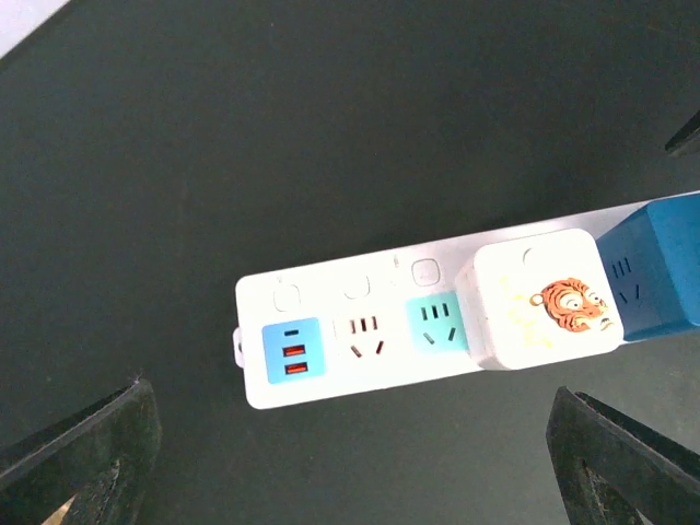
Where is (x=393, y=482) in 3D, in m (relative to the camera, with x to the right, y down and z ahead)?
(0.025, 0.127, 0.249)

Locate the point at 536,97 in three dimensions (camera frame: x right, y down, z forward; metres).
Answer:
(0.135, -0.122, 0.310)

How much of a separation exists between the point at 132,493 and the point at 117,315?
0.771 feet

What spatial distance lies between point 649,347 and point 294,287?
0.218 metres

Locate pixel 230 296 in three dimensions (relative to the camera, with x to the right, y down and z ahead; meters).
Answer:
(-0.081, 0.021, 0.287)

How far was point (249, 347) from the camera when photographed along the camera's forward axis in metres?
0.247

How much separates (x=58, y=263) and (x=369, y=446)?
250mm

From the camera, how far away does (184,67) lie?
1.117 ft

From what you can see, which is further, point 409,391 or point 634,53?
point 634,53

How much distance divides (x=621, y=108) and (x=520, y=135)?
0.248ft

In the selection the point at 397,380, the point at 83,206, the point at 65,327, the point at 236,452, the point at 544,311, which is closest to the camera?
the point at 544,311

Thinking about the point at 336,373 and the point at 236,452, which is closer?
the point at 336,373

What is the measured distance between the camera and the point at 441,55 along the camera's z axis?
1.068 feet

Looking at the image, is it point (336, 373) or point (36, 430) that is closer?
point (336, 373)

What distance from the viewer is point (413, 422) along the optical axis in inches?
10.13

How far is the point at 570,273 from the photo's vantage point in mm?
187

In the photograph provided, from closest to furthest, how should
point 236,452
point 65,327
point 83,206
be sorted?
point 236,452 → point 65,327 → point 83,206

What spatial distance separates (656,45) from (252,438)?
0.397 meters

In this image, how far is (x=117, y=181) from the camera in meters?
0.317

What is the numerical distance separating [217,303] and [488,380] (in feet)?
0.592

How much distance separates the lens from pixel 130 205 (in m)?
0.311

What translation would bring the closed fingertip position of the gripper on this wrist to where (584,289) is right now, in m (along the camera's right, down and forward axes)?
(0.101, -0.023, 0.089)

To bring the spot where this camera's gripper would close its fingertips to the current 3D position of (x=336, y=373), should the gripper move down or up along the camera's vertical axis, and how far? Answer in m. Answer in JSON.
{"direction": "down", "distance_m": 0.027}

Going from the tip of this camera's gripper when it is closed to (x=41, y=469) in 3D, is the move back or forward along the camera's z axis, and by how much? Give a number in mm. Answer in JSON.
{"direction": "back", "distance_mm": 34}

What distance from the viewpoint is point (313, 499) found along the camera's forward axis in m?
0.250

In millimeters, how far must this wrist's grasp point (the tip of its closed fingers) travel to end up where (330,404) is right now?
176

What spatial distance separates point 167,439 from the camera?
0.265m
